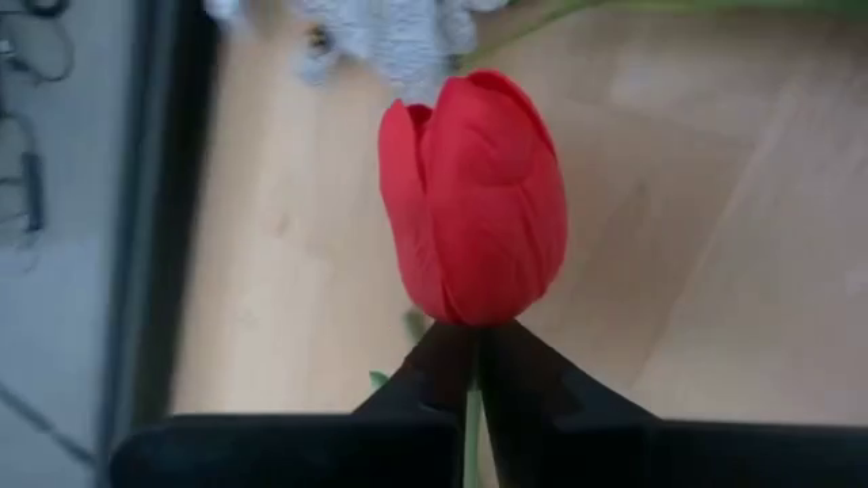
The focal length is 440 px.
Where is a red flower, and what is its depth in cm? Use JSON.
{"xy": [471, 182], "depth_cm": 8.1}
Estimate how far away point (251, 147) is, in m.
0.153
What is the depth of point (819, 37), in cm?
9.2
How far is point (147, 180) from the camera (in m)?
0.156
